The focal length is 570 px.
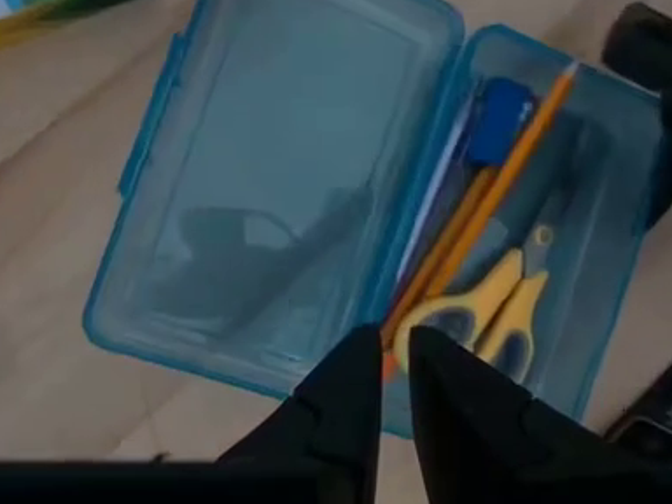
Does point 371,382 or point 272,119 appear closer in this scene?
point 371,382

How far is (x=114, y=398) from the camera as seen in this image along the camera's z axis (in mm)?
285

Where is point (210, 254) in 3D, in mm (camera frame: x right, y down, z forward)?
(-64, 1, 291)

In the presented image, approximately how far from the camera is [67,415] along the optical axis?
0.281m

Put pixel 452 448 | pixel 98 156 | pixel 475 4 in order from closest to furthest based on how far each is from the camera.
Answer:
pixel 452 448 → pixel 98 156 → pixel 475 4

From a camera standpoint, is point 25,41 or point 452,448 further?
point 25,41

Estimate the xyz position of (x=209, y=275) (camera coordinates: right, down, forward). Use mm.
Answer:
(-65, 12, 291)

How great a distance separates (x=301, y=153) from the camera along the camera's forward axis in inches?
11.71

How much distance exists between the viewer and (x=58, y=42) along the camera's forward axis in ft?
0.907

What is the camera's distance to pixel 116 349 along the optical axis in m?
0.284

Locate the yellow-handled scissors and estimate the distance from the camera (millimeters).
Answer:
(483, 307), 309 millimeters

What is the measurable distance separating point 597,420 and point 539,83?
0.202 meters

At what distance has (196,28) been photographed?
11.30 inches

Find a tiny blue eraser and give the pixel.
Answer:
(501, 116)

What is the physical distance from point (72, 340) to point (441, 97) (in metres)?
0.229

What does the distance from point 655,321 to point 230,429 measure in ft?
0.846

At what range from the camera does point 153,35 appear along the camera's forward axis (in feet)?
0.931

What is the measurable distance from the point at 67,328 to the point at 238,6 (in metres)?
0.183

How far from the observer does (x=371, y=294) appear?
1.002 ft

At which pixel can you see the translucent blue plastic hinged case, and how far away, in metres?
[259,182], 0.294 metres
